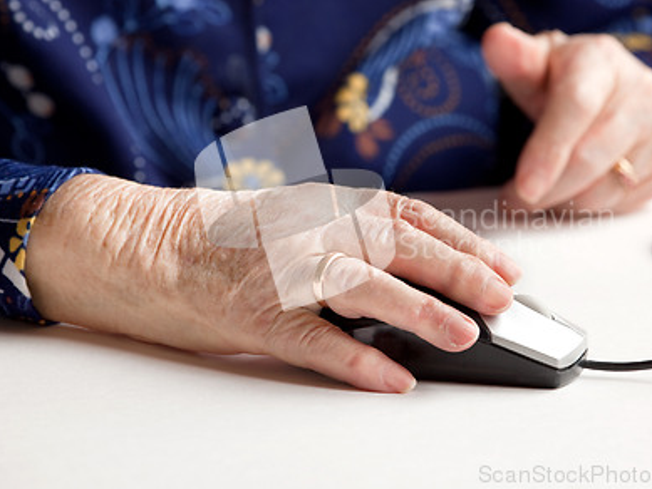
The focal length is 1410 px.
Guess the length of the computer mouse at (491, 354). A rough figure will do. Roughly 10 centimetres.
Along its longest axis, how long is the gold ring at (322, 275)? A rough figure will do. It's about 2 centimetres long.
Using depth, how far is the gold ring at (322, 275) from the computer mouse at (491, 354)? A rough figure will do. Estimated: 7 centimetres.
